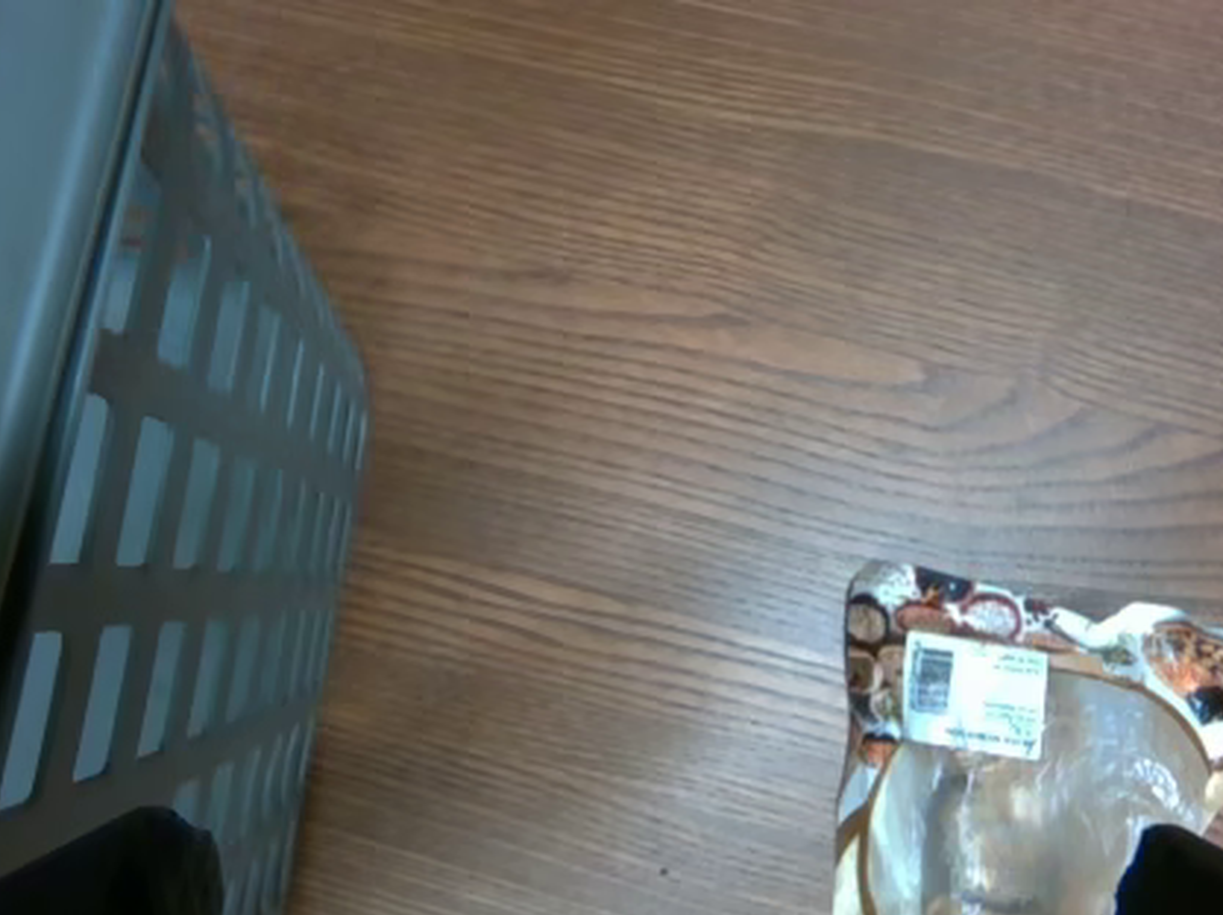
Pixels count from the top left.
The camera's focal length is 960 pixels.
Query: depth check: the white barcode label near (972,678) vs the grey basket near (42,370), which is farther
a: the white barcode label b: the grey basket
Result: a
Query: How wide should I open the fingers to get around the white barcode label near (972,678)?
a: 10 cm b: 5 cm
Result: b
